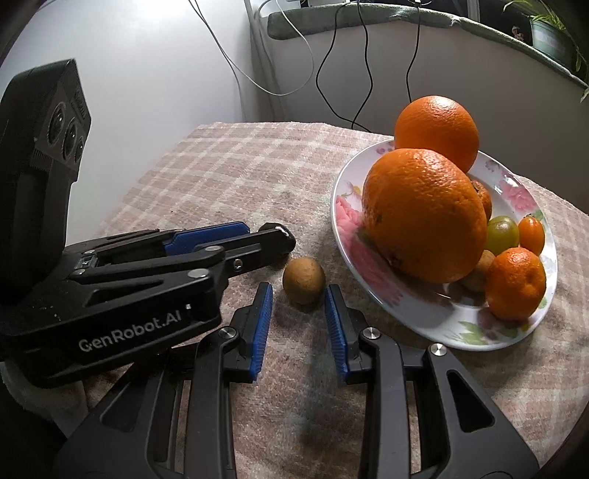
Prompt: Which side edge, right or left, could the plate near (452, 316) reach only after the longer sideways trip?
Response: left

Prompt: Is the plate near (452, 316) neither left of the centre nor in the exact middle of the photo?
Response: yes

